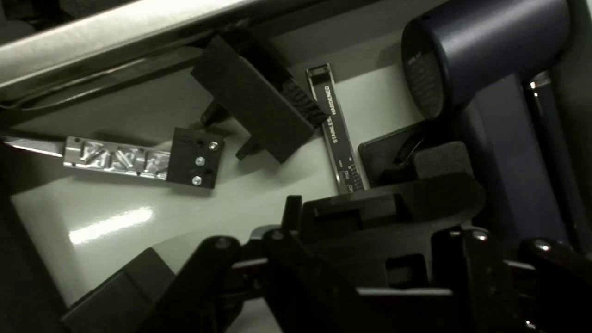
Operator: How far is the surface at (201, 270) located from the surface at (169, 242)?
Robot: 14.5 centimetres
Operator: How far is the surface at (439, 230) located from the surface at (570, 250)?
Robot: 4.1 centimetres
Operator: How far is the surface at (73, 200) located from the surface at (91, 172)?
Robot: 2.3 centimetres
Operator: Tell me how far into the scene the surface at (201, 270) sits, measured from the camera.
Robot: 10.2 centimetres
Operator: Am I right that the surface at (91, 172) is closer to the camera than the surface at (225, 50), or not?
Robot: Nope
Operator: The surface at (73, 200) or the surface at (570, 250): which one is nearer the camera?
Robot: The surface at (570, 250)
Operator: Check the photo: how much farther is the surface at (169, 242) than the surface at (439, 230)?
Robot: 10.4 centimetres
